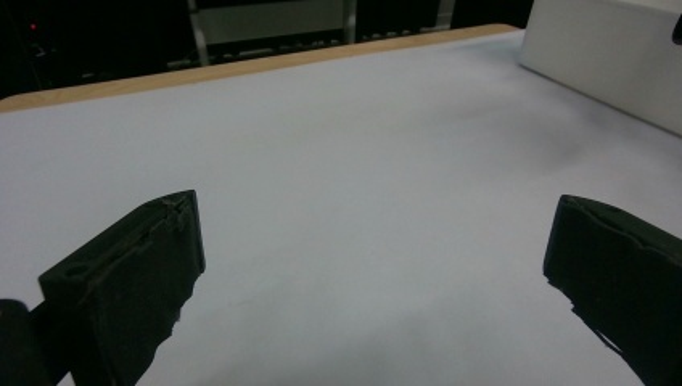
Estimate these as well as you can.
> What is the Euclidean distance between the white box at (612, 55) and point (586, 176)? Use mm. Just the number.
166
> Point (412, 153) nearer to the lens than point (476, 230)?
No.
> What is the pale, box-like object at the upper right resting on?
The white tabletop
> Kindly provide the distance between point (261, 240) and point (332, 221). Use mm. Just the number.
47
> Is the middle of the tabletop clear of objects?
Yes, the middle of the tabletop is empty.
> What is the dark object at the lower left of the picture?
It is one of the gripper's black fingers, with a ragged edge.
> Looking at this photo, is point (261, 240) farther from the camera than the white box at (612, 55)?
No.
